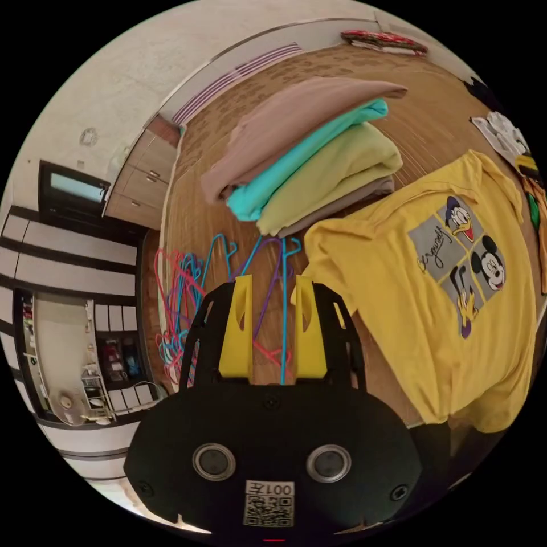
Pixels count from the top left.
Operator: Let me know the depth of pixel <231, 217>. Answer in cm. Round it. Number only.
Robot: 41
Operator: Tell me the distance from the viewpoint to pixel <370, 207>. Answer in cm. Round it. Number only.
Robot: 24
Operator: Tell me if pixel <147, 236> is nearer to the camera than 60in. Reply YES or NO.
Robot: NO
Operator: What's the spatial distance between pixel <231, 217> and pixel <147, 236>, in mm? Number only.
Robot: 3139
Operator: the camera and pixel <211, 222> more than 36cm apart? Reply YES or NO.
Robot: YES
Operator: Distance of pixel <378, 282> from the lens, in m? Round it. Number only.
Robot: 0.22
